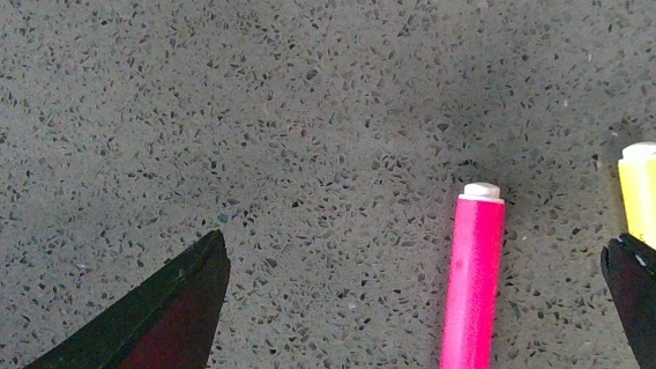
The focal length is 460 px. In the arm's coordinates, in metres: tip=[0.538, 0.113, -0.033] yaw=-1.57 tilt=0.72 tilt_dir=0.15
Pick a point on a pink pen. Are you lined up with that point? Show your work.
Pink pen: at (474, 311)
Where the gripper would land if lowered vertically: (413, 240)
Gap right in the image ~ 0.019 m
Gap up in the image ~ -0.021 m
Image right, in the arm's axes = (cos(yaw), sin(yaw)) = (cos(-1.57), sin(-1.57)) = (0.001, -1.000)
Image up, in the arm's axes = (-sin(yaw), cos(yaw)) = (1.000, 0.001)
Move = gap right * image right + gap up * image up = 0.019 * (0.001, -1.000) + (-0.021) * (1.000, 0.001) = (-0.021, -0.019) m
Goal = tip + move = (0.538, 0.113) + (-0.021, -0.019) = (0.517, 0.094) m
Distance to move = sqrt((-0.021)**2 + (-0.019)**2) = 0.028 m
Lined up (within 0.02 m)? 0.028 >= 0.02, so no
